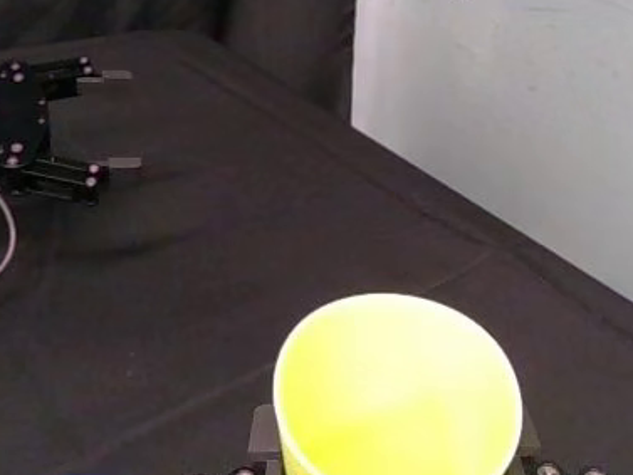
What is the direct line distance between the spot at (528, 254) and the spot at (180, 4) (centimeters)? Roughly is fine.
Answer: approx 59 cm
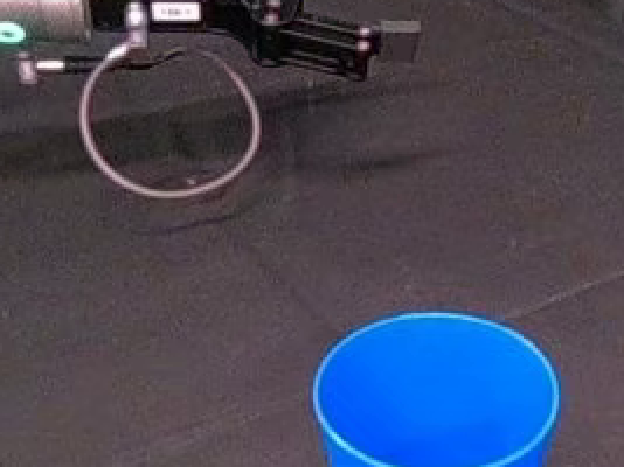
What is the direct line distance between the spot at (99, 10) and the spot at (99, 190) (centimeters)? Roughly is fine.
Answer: approx 10 cm
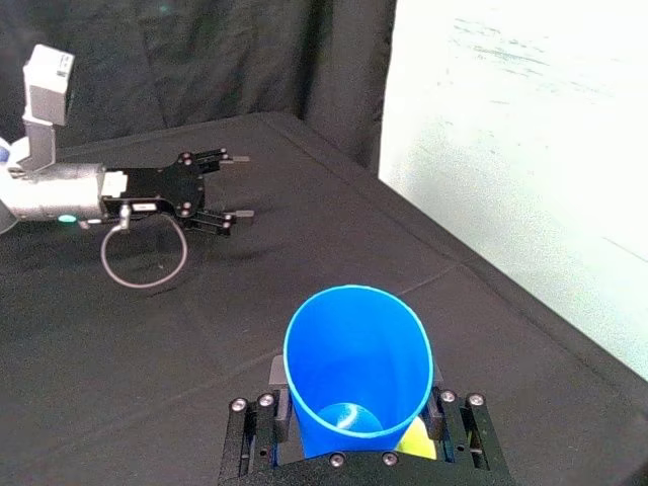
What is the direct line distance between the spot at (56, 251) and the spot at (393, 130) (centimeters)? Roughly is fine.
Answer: approx 79 cm
